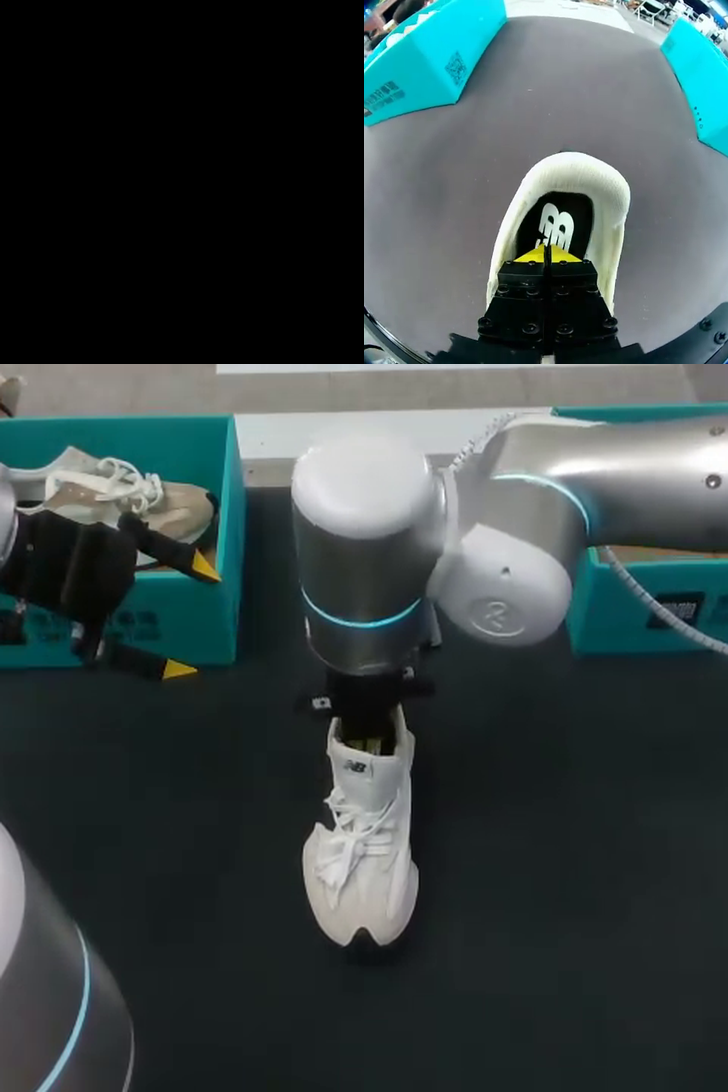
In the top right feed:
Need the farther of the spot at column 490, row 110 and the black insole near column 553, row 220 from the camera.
I think the spot at column 490, row 110.
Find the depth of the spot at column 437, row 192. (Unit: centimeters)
Approximately 17.1 centimeters.
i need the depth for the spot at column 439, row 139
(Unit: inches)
Estimated at 7.2 inches.
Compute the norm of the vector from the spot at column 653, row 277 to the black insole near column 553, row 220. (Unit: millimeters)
Around 171 millimeters.
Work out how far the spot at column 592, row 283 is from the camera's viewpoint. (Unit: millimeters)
About 71 millimeters.
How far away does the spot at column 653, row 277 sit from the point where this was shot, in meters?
The depth is 0.153 meters.
